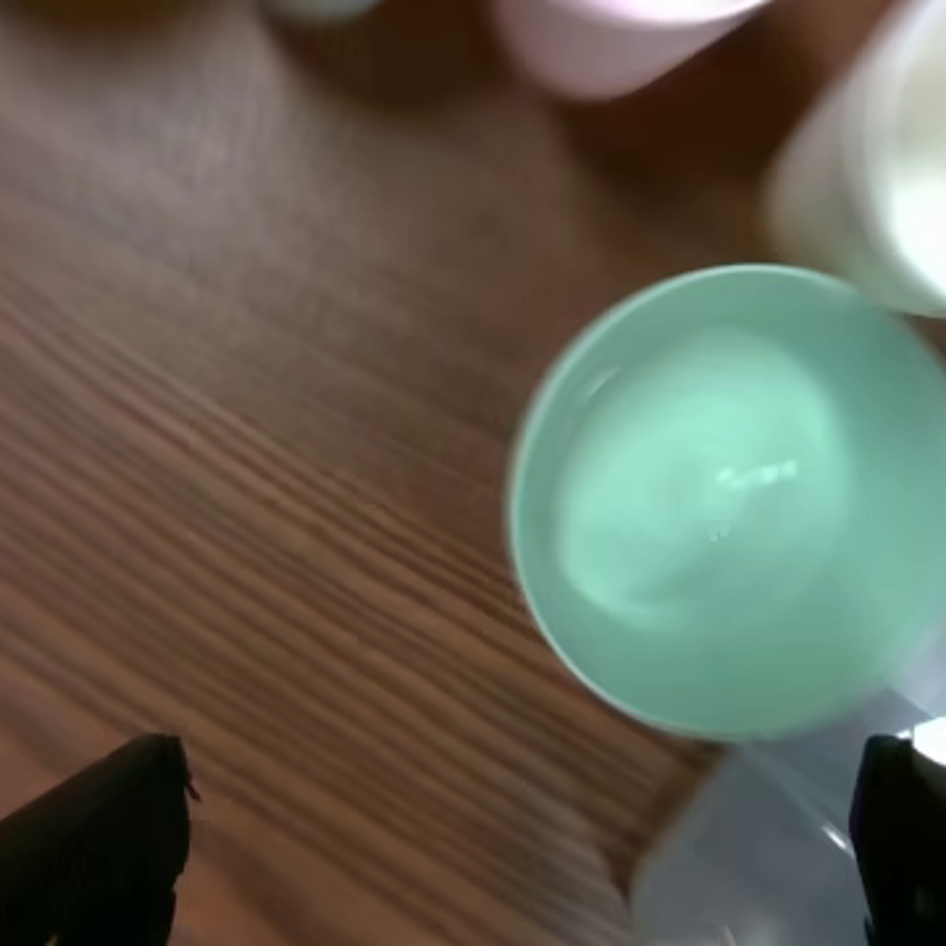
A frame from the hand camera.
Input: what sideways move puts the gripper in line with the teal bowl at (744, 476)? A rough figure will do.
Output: Centering the tool tip on the teal bowl calls for a sideways translation of 66 mm to the right.
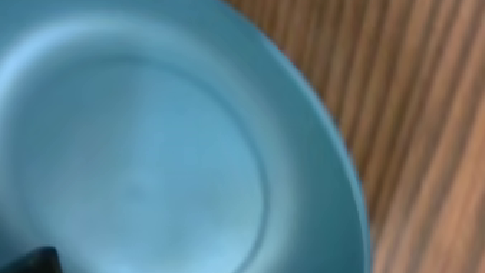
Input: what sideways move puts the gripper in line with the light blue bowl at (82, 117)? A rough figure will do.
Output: Centering the tool tip on the light blue bowl calls for a sideways translation of 90 mm to the left.
